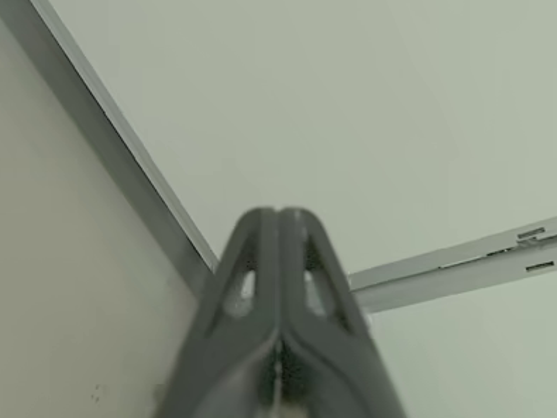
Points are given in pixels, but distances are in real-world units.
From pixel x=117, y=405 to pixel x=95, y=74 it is 390 mm.
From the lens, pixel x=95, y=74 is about 809 mm away.
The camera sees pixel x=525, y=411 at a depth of 1057 mm.
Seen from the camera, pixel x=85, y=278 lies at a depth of 810 mm.
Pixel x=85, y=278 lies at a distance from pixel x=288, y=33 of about 369 mm.
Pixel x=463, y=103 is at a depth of 775 mm.
